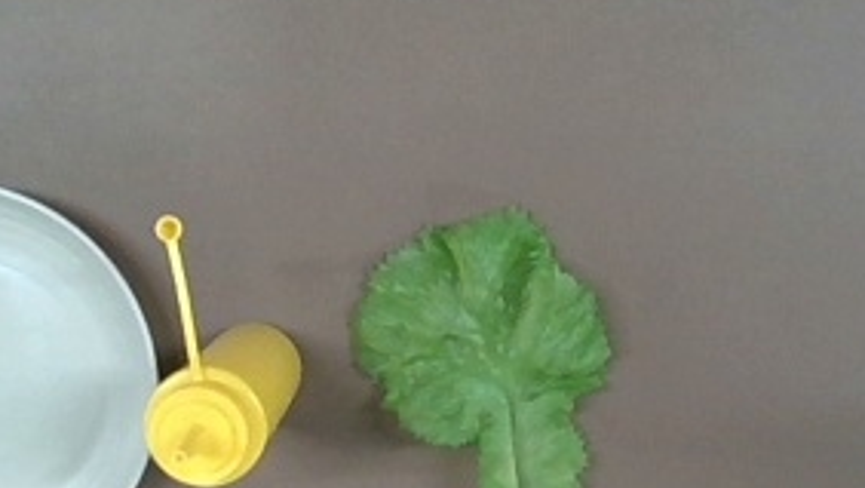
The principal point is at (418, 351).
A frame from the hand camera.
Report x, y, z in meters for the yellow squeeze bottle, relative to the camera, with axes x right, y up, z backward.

-0.075, -0.022, -0.443

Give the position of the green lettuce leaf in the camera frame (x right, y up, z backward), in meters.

0.031, 0.003, -0.573

